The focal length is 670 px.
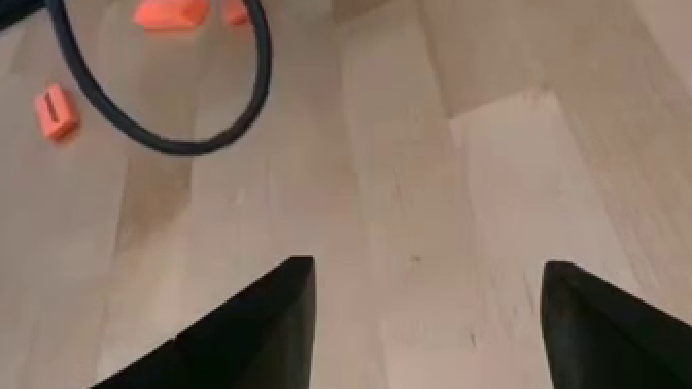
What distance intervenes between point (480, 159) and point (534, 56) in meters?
0.059

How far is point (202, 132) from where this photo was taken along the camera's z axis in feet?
1.255

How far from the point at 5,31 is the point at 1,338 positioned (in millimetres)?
343

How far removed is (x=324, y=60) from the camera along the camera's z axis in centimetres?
36.9

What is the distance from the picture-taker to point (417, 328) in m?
0.254

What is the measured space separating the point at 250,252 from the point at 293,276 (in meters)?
0.221

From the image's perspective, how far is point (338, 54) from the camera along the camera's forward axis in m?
0.366

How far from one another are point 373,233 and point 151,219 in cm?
13.7

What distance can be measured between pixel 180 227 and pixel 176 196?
2.3 cm

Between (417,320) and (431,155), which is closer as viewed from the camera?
(417,320)

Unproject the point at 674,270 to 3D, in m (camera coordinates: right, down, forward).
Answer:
(0.111, 0.026, 0.222)

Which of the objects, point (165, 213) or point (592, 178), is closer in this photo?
point (592, 178)

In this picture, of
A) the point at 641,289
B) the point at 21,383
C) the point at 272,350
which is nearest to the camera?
the point at 272,350

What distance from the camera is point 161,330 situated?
31.3 cm

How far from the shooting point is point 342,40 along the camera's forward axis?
1.216 feet

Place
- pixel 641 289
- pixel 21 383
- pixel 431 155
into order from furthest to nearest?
1. pixel 21 383
2. pixel 431 155
3. pixel 641 289

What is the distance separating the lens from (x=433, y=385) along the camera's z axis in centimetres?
23.9

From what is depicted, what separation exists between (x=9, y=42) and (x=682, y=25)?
0.533 meters

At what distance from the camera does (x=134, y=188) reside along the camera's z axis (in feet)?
1.258

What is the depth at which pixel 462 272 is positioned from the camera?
0.258m

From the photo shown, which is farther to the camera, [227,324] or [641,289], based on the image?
[641,289]

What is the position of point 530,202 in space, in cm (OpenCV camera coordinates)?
(7.3, 0.3, 26.1)

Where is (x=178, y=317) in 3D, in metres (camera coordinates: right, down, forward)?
(-0.077, 0.057, 0.312)
